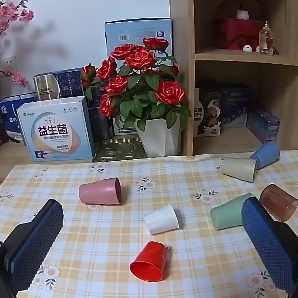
Is it the case that the rose pot at pixel (158, 136) is closer to the camera than the red cup at pixel (148, 261)?
nope

Is it the case that point (141, 151) is closer to the camera than point (41, 278)?
nope

Is it the case that point (245, 212) is closer to the camera than point (287, 83)?
yep

Is it the case that point (74, 291) is closer to the camera than point (102, 235)?
yep

Distance of point (64, 283) from the lens, in cm?
about 37.2 cm

From the rose pot at pixel (158, 136), how far is the red cup at pixel (148, 261), in cm?
about 42.7 cm

Can you estimate how far point (64, 283) is from point (141, 151), in cm?
about 58.8 cm

What's the straight distance from point (74, 291) over to point (287, 83), in cm?
about 94.2 cm

